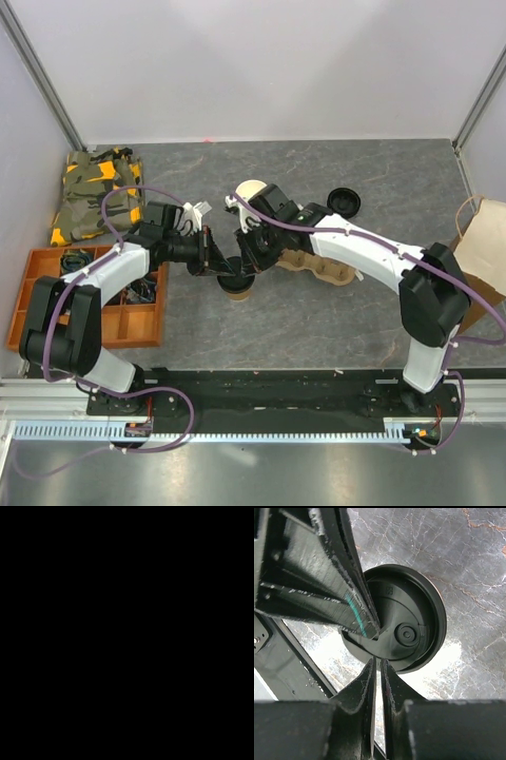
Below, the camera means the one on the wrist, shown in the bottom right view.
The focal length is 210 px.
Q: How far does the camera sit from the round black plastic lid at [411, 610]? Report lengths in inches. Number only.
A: 5.4
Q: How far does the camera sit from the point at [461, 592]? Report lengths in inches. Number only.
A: 8.7
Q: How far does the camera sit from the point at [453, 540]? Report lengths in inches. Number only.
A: 8.3
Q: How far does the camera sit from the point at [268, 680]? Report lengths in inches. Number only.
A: 15.9
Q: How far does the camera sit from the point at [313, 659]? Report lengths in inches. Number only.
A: 13.5
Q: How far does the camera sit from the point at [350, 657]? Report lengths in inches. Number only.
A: 12.1
